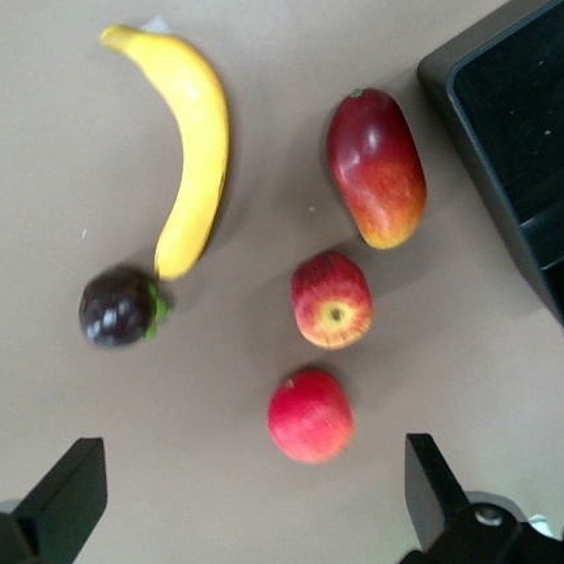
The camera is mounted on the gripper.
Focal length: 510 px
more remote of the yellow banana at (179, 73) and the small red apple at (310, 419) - the small red apple
